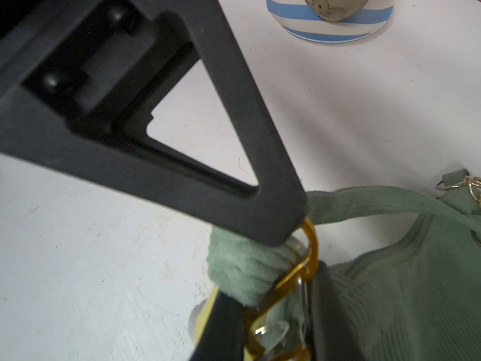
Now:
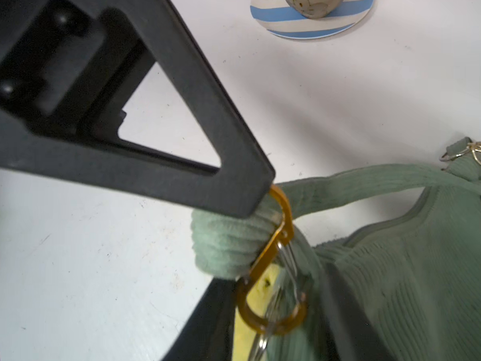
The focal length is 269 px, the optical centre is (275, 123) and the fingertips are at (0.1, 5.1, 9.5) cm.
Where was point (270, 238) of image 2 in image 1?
[291, 270]
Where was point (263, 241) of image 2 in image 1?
[284, 271]
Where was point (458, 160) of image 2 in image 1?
[453, 191]
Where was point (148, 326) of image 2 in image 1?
[134, 313]
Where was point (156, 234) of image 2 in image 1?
[149, 221]
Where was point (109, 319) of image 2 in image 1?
[95, 301]
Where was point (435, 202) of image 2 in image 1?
[428, 231]
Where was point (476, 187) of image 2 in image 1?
[469, 221]
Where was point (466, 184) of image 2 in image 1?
[459, 217]
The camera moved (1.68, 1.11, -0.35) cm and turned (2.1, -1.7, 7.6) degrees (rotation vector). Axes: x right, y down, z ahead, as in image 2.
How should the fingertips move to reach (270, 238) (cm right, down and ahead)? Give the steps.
Same point in image 1: (291, 270)
Lens distortion: small
Corrected for the turn = (291, 270) rotated by (-2.1, 1.7, -7.6) degrees = (320, 280)
Shift in x = 320 - 270 = 50 px
Pixels from centre = 320 - 275 = 45 px
Depth = (focal length * move right - pixels from centre * move ahead) / shift = (269 * 1.68 - 45 * (-0.35)) / 50 = (451.92 - (-15.75)) / 50 = 467.67 / 50 = 9.4 cm
Right of the camera: about -0.2 cm
Down from the camera: about 3.7 cm
Offset = (right, down, depth) - fingertips = (-0.2, 3.7, 9.4) - (0.1, 5.1, 9.5) = (-0.3, -1.4, -0.1) cm
Would closing now pinch that exact spot? maybe
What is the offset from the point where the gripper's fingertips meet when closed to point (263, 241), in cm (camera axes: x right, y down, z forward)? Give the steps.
Same point in image 1: (284, 271)
Lens distortion: small
Corrected for the turn = (284, 271) rotated by (-2.1, 1.7, -7.6) degrees = (313, 281)
Shift in x = 313 - 263 = 50 px
Pixels from centre = 313 - 275 = 38 px
Depth = (focal length * move right - pixels from centre * move ahead) / shift = (269 * 1.68 - 38 * (-0.35)) / 50 = (451.92 - (-13.3)) / 50 = 465.22 / 50 = 9.3 cm
Right of the camera: about -0.4 cm
Down from the camera: about 3.8 cm
Offset = (right, down, depth) - fingertips = (-0.4, 3.8, 9.3) - (0.1, 5.1, 9.5) = (-0.5, -1.3, -0.2) cm
Would closing now pinch that exact spot? maybe
